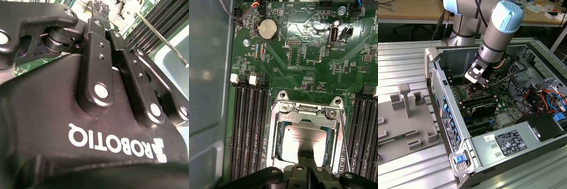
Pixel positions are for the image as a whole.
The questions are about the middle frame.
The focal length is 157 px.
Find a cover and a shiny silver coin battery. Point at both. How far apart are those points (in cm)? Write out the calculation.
Cover: pixel (282, 114), depth ≈ 16.3 cm
Shiny silver coin battery: pixel (267, 30), depth ≈ 15.9 cm
Difference in the image plane ≈ 8.8 cm
Depth difference = 16.3 − 15.9 = 0.4 cm
Distance = √(difference in the image plane² + depth difference²) = √(8.8² + 0.4²) = 8.8 cm
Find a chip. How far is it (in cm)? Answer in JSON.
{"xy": [304, 136], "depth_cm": 15.5}
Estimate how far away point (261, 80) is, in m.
0.152
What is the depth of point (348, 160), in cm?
15.5
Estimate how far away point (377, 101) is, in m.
0.139
